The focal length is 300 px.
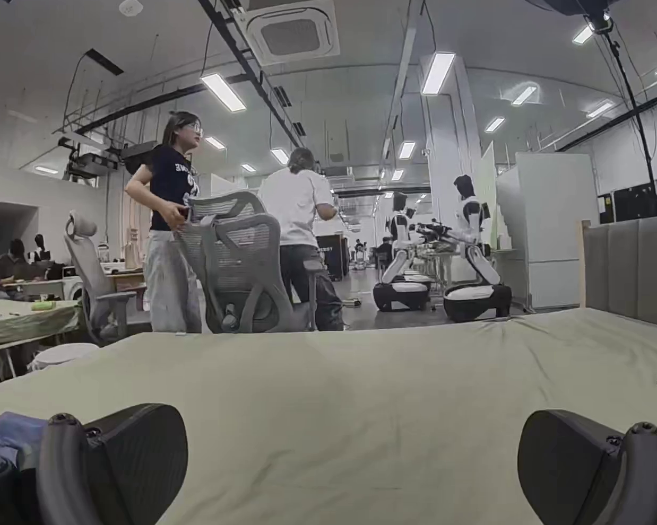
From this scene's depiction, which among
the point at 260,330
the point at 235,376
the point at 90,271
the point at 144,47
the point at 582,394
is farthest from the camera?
the point at 144,47

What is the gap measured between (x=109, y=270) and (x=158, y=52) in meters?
4.805

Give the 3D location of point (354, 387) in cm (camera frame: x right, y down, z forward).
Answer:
(5.1, 26.5, 60.2)

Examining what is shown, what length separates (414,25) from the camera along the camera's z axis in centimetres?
349.0

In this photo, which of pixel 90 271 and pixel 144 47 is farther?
pixel 144 47

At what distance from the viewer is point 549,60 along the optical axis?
444.1 cm

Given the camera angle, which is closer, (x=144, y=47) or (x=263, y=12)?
(x=263, y=12)

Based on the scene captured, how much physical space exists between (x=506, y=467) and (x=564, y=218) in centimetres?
331.2

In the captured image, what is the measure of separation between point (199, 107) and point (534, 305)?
7.527 meters

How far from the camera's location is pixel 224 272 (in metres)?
1.117

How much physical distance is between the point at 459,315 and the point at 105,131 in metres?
8.143

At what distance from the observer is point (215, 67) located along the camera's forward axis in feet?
15.358

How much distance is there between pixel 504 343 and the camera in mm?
751

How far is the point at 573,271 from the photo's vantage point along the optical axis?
99.73 inches

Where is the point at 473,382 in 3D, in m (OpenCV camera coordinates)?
(0.297, 0.250, 0.548)

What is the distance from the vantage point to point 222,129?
703.9 cm

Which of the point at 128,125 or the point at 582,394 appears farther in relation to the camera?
the point at 128,125

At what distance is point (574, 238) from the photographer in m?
2.521

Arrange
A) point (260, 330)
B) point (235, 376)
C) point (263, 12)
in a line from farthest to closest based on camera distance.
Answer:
1. point (263, 12)
2. point (260, 330)
3. point (235, 376)

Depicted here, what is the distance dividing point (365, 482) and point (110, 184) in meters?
8.412

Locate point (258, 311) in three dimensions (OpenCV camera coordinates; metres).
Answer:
(-0.292, 0.201, 1.230)

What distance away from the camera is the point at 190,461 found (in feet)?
1.145

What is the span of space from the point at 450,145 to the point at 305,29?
404.3 centimetres
